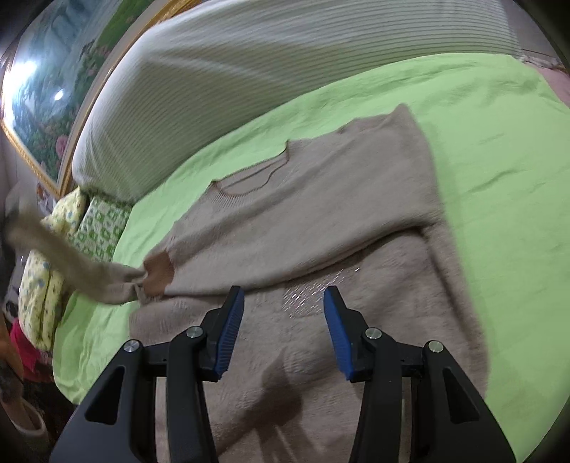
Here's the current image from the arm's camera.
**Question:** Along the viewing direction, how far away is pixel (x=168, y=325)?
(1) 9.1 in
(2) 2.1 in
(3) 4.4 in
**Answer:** (1) 9.1 in

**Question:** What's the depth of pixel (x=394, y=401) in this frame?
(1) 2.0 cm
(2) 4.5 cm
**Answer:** (2) 4.5 cm

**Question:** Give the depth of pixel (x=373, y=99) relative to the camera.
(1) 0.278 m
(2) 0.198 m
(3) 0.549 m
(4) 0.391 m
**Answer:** (1) 0.278 m

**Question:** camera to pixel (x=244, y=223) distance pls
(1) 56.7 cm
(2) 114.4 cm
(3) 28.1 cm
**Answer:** (3) 28.1 cm

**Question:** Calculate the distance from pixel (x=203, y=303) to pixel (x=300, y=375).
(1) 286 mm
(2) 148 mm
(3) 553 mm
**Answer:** (2) 148 mm

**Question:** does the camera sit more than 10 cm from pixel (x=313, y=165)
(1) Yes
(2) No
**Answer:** (1) Yes

